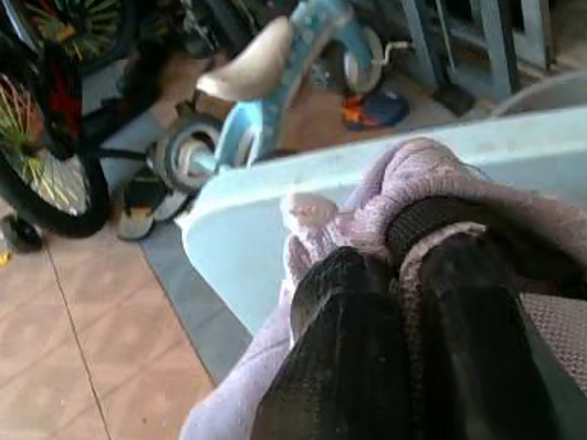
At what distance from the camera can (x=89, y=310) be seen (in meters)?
1.265

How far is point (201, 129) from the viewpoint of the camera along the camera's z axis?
128.9 cm

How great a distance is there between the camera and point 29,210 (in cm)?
120.1

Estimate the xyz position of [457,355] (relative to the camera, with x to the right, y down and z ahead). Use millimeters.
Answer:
(18, 15, 65)

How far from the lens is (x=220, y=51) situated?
4.591 feet

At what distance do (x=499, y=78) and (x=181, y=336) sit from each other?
0.728 metres

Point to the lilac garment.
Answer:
(544,323)

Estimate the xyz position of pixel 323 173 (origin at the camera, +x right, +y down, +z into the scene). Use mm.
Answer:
(14, -21, 287)

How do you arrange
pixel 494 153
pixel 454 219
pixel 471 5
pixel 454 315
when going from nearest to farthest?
pixel 454 315, pixel 454 219, pixel 494 153, pixel 471 5

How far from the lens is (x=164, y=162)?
1.276 meters

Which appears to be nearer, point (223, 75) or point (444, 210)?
point (444, 210)

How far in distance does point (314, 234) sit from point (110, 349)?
1.133m

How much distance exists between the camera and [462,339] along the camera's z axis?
0.066 metres

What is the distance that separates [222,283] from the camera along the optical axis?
1.099 feet

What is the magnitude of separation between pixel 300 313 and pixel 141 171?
4.631 feet

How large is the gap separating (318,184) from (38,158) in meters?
1.190

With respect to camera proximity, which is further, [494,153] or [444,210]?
[494,153]

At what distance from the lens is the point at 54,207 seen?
4.094 feet
